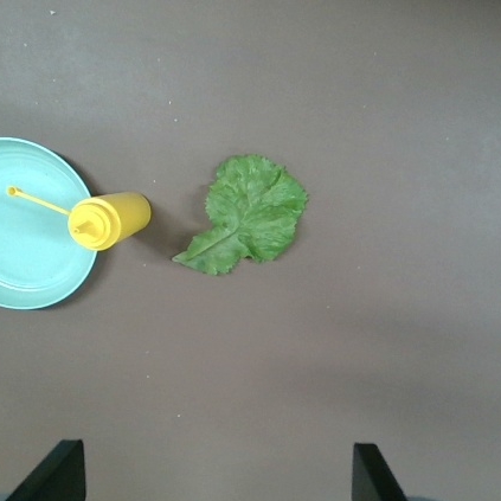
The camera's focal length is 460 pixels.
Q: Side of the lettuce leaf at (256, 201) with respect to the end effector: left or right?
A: Right.
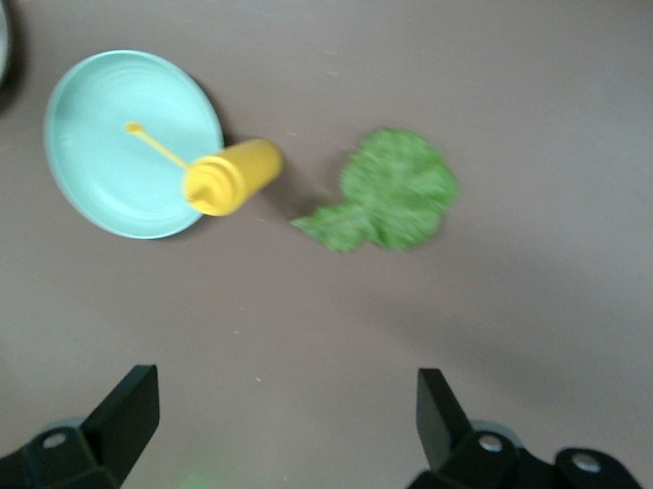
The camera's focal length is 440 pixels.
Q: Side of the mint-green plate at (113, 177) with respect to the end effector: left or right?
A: Left.
